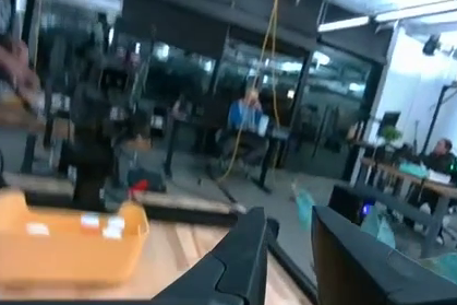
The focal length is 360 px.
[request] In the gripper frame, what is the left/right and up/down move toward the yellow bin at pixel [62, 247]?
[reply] Left by 26.2 cm, then down by 19.9 cm.
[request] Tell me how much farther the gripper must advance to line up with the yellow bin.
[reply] 28.3 cm.
